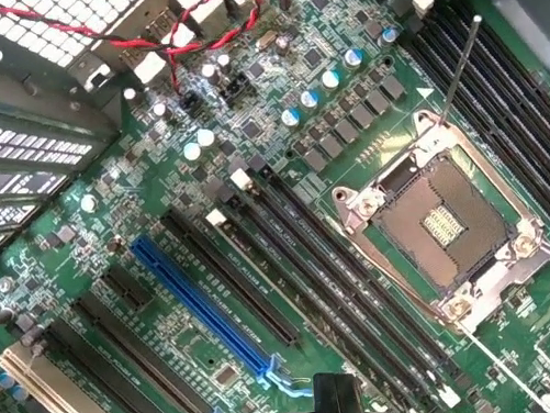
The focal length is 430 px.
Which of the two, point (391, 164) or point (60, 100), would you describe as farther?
point (391, 164)

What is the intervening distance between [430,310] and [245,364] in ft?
0.331

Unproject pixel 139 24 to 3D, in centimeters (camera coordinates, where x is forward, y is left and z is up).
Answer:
(19.4, 5.8, 7.9)

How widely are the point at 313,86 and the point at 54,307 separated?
17.3 centimetres

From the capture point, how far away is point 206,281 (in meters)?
0.223

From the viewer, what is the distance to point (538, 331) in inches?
8.72

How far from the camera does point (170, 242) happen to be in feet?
0.730

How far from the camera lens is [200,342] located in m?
0.225

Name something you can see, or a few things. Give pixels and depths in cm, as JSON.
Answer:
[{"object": "open processor socket", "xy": [446, 218], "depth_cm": 21.8}]

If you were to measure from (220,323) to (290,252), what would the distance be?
0.049 m

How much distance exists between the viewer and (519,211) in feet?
0.712

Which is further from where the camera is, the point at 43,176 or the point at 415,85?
the point at 415,85

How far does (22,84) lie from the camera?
0.513 ft

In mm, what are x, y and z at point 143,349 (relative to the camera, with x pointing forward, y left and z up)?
(224, 68, -74)

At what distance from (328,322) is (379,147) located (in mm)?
92

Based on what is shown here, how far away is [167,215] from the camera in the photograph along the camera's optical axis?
211 millimetres

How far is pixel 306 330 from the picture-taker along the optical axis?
8.80 inches
